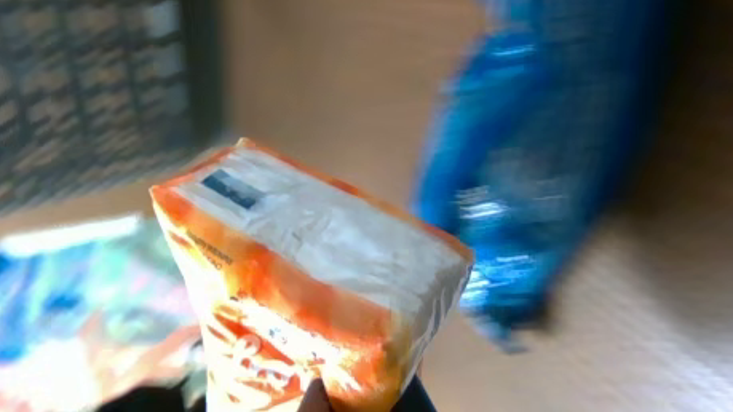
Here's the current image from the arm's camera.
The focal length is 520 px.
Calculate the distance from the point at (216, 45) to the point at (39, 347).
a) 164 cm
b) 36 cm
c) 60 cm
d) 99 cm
d
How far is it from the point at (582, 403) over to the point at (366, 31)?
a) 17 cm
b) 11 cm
a
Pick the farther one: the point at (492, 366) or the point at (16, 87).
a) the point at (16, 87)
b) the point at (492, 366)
a
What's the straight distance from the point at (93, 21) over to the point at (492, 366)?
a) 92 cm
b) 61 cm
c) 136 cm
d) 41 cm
d
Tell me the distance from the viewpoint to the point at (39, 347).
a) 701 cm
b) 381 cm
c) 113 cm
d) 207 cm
c
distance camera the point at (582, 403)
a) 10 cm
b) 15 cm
b
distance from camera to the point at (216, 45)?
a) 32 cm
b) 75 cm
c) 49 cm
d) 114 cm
c
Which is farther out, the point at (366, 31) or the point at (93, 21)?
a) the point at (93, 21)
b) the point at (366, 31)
a
